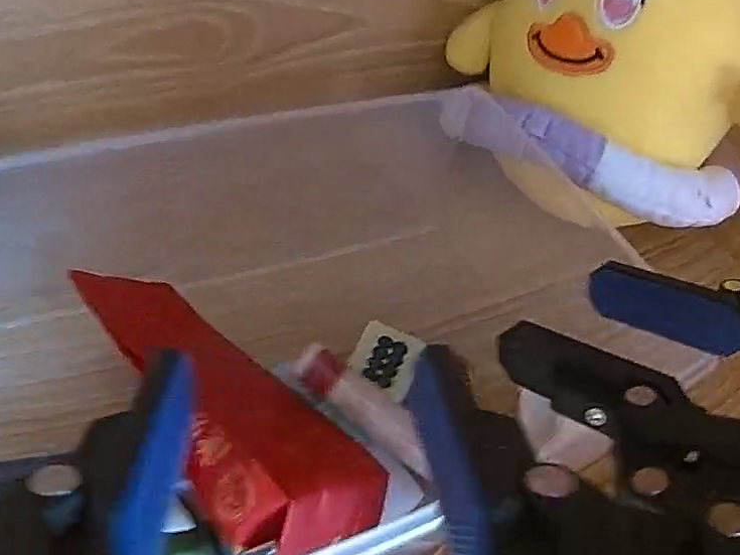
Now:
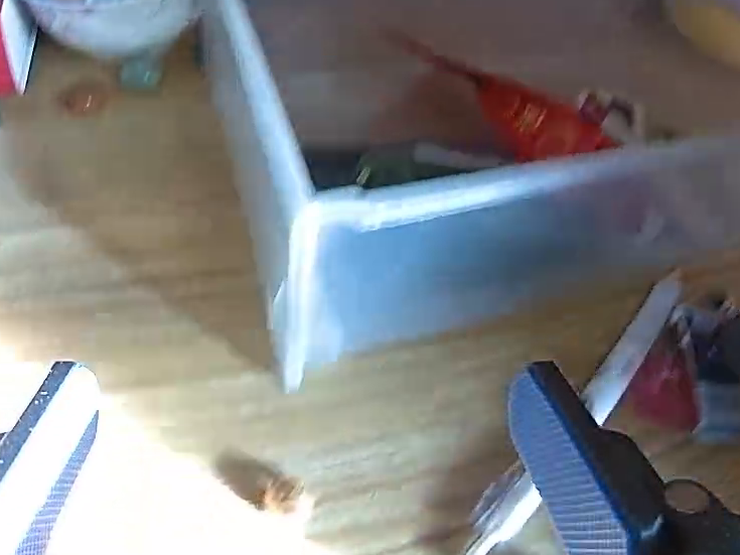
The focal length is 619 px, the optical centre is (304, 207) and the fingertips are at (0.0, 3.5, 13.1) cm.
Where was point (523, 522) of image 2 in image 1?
out of view
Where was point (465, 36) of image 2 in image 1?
[214, 252]
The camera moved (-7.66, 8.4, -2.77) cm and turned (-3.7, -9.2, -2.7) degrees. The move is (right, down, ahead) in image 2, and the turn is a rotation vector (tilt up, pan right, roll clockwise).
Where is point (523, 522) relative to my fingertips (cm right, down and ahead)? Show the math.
Match in image 1: out of view, so can't triangulate
Depth by eye ≈ 14.7 cm
Right of the camera ≈ 6.0 cm
Down from the camera ≈ 8.7 cm
Offset = (right, down, depth) - fingertips = (6.0, 8.7, 14.7) - (0.0, 3.5, 13.1) = (6.0, 5.2, 1.6) cm
Between the fingers? no
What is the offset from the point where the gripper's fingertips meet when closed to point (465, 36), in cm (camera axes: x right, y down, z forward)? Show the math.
Match in image 1: (214, 252)
Lens distortion: small
With the camera's turn undone = (214, 252) rotated by (3.7, 9.2, 2.7) degrees = (313, 210)
Shift in y = 210 - 36 = 174 px
Pixels from centre = 210 - 207 = 3 px
Depth = (focal length · move down - pixels from centre · move ahead) / shift = (619 · 8.4 - 3 · (-2.77)) / 174 = (5199.6 - (-8.31)) / 174 = 5207.91 / 174 = 29.9 cm
Right of the camera ≈ 8.2 cm
Down from the camera ≈ -8.7 cm
Offset = (right, down, depth) - fingertips = (8.2, -8.7, 29.9) - (0.0, 3.5, 13.1) = (8.2, -12.2, 16.8) cm
Between the fingers? no
